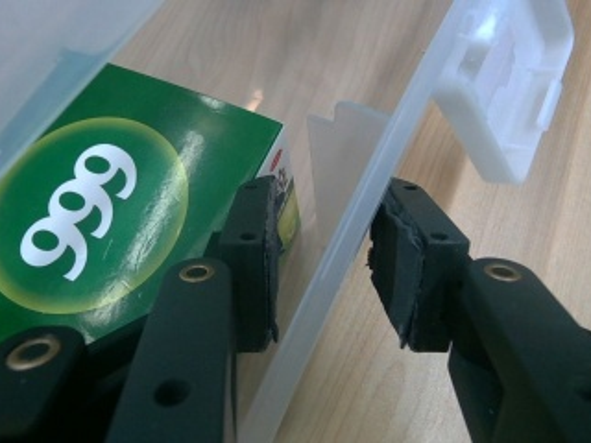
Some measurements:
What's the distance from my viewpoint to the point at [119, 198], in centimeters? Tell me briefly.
The camera is separated from the point at [119, 198] by 10.4 cm.
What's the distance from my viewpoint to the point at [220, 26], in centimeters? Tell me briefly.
The camera is separated from the point at [220, 26] by 23.2 cm.
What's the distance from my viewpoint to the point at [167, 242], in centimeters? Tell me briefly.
The camera is separated from the point at [167, 242] by 10.0 cm.
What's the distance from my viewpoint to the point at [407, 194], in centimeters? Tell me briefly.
The camera is separated from the point at [407, 194] by 9.5 cm.
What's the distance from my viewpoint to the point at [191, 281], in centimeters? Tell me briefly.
The camera is separated from the point at [191, 281] by 7.2 cm.
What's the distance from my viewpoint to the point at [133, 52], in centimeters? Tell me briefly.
The camera is separated from the point at [133, 52] by 22.9 cm.
